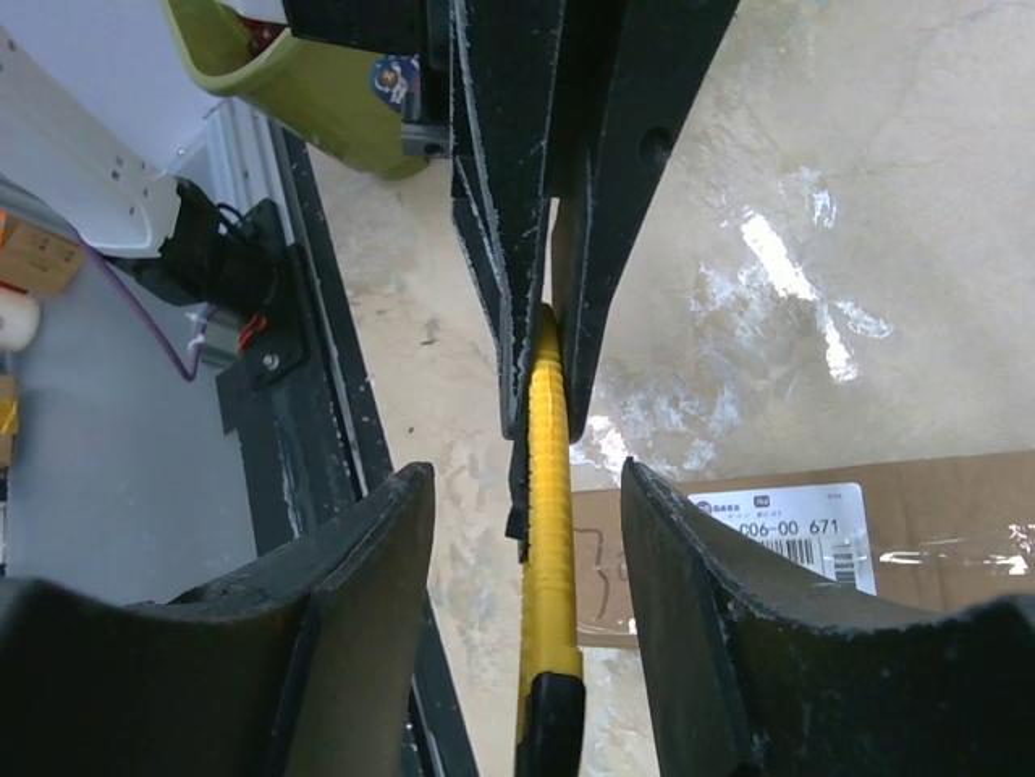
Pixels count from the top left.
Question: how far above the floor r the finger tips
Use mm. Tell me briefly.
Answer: The tips are 244 mm up.

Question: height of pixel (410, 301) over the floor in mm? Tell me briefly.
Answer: It's 0 mm up.

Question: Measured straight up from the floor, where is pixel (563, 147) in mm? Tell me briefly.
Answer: It's 256 mm up.

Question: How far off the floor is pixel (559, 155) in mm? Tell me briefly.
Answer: Its height is 254 mm.

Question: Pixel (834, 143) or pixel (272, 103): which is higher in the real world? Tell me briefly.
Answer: Pixel (272, 103) is higher.

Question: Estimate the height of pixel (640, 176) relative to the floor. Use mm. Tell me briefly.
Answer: Its height is 254 mm.

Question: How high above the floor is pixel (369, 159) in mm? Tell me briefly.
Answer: Its height is 37 mm.

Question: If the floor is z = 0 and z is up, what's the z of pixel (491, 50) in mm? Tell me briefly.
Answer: Its height is 290 mm.

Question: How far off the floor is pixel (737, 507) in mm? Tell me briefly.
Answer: It's 71 mm up.

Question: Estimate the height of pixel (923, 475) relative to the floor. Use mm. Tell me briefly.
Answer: It's 71 mm up.

